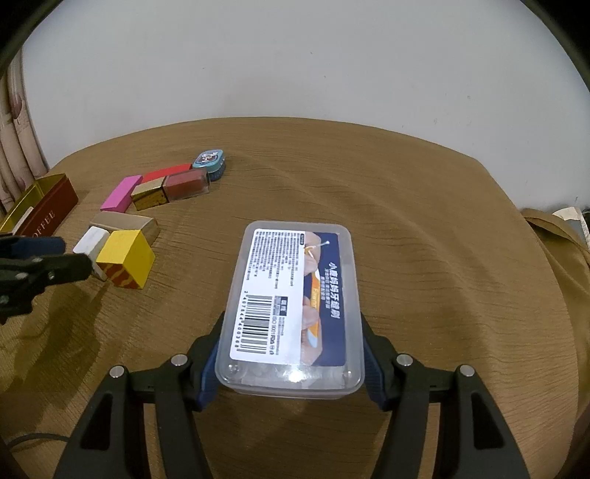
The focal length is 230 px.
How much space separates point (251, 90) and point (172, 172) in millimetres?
232

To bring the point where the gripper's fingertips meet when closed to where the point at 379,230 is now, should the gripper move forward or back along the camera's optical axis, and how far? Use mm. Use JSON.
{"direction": "forward", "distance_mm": 46}

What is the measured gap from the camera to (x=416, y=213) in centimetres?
19.3

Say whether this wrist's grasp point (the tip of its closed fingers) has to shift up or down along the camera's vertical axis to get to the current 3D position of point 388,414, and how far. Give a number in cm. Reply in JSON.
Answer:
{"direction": "down", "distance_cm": 4.7}

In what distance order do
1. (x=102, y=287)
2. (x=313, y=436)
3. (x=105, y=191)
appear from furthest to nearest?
(x=105, y=191) > (x=102, y=287) > (x=313, y=436)

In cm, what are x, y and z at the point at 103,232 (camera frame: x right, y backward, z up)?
(-14.8, -13.0, 1.5)

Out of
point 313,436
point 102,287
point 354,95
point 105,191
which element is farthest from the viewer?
point 354,95

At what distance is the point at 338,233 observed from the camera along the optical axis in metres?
0.111

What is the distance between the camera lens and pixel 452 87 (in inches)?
9.18

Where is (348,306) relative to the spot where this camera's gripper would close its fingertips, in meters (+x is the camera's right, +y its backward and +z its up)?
(0.021, 0.040, 0.014)

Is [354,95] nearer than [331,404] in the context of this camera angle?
No

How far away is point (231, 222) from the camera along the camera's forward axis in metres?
0.176

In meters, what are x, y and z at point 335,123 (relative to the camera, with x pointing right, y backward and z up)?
(0.071, -0.331, 0.214)

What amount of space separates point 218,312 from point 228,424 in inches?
2.58

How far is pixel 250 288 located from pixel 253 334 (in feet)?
0.066

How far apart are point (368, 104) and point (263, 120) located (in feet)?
0.593

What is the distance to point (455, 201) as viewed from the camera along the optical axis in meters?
0.210

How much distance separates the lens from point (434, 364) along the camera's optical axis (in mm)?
101

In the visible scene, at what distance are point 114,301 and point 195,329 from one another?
76mm

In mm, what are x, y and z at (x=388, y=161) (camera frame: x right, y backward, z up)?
(126, -263, 119)

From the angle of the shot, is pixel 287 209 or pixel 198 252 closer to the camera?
pixel 198 252

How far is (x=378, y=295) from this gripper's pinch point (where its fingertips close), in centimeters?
5.5

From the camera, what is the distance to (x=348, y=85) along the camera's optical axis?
11.22 inches

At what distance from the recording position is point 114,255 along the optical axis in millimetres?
116

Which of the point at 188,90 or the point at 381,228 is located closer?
the point at 381,228

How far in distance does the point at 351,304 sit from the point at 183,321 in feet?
0.318

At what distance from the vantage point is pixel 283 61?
26.9 cm
